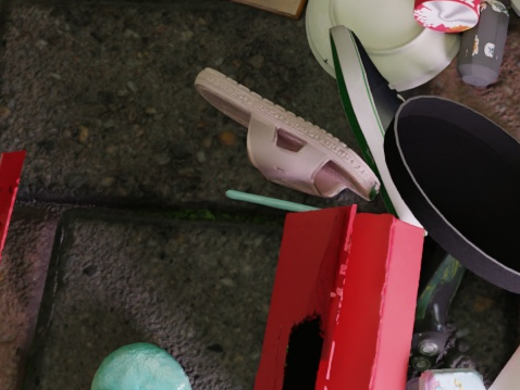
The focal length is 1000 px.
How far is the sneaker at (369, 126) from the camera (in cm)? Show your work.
Edge pixels: (348, 29), (415, 226)
Real size across the view ~ 21.3 cm
Size in pixels = sqrt((415 - 348)**2 + (226 - 29)**2) = 208 px
Depth = focal length * real size / size in pixels = 1000 * 21.3 / 208 = 102.4 cm
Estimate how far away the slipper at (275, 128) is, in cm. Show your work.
Edge pixels: (195, 88), (378, 188)
Real size across the view ~ 21.3 cm
Size in pixels = sqrt((378 - 195)**2 + (188 - 88)**2) = 209 px
Depth = focal length * real size / size in pixels = 1000 * 21.3 / 209 = 101.9 cm
